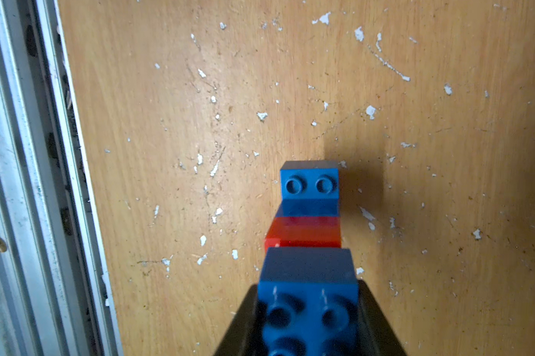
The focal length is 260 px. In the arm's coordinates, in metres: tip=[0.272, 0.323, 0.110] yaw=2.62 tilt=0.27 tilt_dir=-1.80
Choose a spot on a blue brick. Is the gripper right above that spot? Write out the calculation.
Blue brick: at (308, 285)
Where the gripper would land: (300, 297)
Offset right in the picture ≈ 0.003 m
Offset up in the picture ≈ 0.017 m
Picture right, in the arm's axes = (cos(yaw), sin(yaw)) = (cos(2.62), sin(2.62)) = (-0.867, 0.498)
Picture up, in the arm's axes = (-sin(yaw), cos(yaw)) = (-0.498, -0.867)
Move = offset right × picture right + offset up × picture up = 0.003 × (-0.867, 0.498) + 0.017 × (-0.498, -0.867) = (-0.011, -0.013) m
New position = tip + move = (0.272, 0.323) + (-0.011, -0.013) = (0.261, 0.310) m
Distance to move = √((-0.011)² + (-0.013)²) = 0.017 m
Lined up (within 0.02 m)? 0.017 < 0.02, so yes
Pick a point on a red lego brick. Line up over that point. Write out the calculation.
Red lego brick: at (316, 232)
Where the gripper would land: (300, 297)
Offset right in the picture ≈ 0.004 m
Offset up in the picture ≈ 0.016 m
Picture right, in the arm's axes = (cos(yaw), sin(yaw)) = (cos(2.62), sin(2.62)) = (-0.867, 0.498)
Picture up, in the arm's axes = (-sin(yaw), cos(yaw)) = (-0.498, -0.867)
Move = offset right × picture right + offset up × picture up = 0.004 × (-0.867, 0.498) + 0.016 × (-0.498, -0.867) = (-0.011, -0.012) m
New position = tip + move = (0.272, 0.323) + (-0.011, -0.012) = (0.261, 0.311) m
Distance to move = √((-0.011)² + (-0.012)²) = 0.016 m
Lined up already (within 0.02 m)? 0.016 < 0.02, so yes
